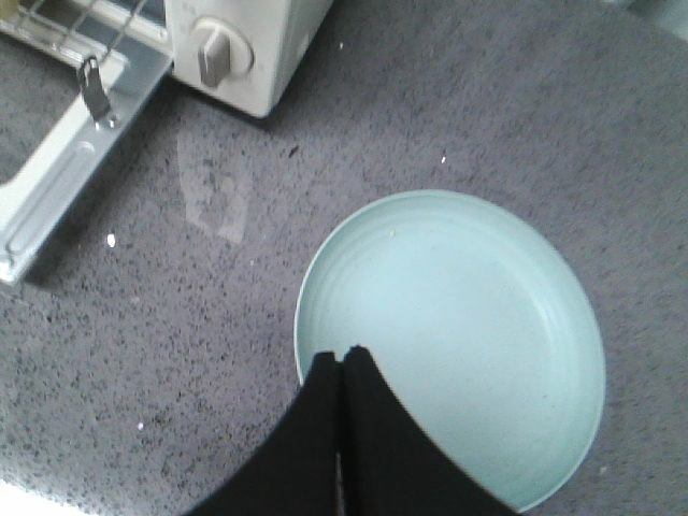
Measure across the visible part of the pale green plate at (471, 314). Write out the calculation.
Actual size ~ 20.0 cm
Edges: (322, 245), (600, 414)
Size in pixels = sqrt((600 - 322)**2 + (414 - 245)**2) = 325 px
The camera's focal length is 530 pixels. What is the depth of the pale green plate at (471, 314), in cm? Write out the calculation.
Depth = focal length * actual size / size in pixels = 530 * 20.0 / 325 = 32.6 cm
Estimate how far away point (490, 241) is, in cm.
37.5
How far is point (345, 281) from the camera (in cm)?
34.3
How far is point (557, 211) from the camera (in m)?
0.41
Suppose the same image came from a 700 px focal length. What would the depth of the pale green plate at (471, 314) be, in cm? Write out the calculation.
Depth = focal length * actual size / size in pixels = 700 * 20.0 / 325 = 43.1 cm
